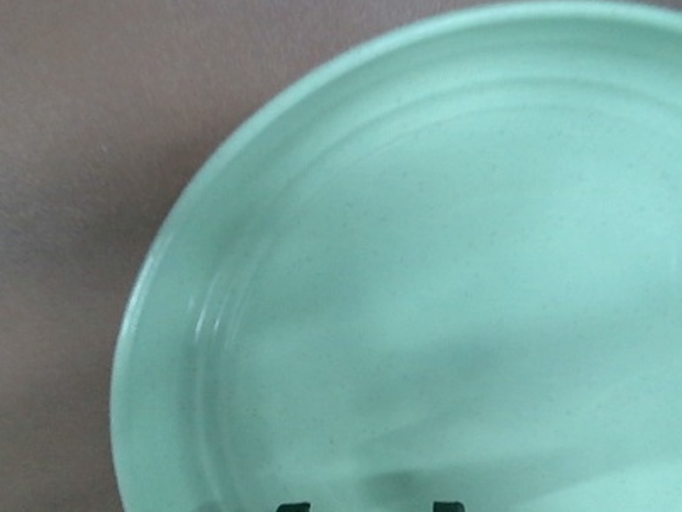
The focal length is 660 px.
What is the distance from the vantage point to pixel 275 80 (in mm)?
159

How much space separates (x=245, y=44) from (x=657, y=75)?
0.09 meters

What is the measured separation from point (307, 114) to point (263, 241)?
0.04m

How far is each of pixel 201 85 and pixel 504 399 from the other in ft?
0.36

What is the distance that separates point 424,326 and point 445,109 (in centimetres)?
5.5

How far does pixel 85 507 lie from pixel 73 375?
0.04 meters

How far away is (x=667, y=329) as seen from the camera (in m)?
0.16

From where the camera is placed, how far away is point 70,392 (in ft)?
0.59

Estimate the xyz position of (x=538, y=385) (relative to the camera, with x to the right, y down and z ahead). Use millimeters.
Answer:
(53, 35, 170)

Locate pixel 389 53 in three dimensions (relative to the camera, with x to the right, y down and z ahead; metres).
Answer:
(0.010, -0.041, 0.135)

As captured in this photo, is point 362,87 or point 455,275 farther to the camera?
point 455,275

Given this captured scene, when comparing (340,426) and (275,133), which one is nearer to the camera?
(275,133)

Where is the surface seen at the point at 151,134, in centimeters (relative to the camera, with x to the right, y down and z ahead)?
(-4.5, -2.9, 16.5)

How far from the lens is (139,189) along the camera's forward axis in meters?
0.17

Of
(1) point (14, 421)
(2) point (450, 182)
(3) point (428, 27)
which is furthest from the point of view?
(1) point (14, 421)

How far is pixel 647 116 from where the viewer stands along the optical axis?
14.9 cm

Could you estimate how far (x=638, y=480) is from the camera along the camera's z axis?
0.570ft

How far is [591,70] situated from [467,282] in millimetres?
58

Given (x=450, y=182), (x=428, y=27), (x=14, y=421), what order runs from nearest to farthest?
(x=428, y=27), (x=450, y=182), (x=14, y=421)

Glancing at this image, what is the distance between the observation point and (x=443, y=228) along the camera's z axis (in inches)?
6.37

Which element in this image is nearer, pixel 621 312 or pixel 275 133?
pixel 275 133

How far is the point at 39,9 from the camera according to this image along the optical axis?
0.16 meters

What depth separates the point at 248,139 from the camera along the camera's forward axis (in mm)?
137
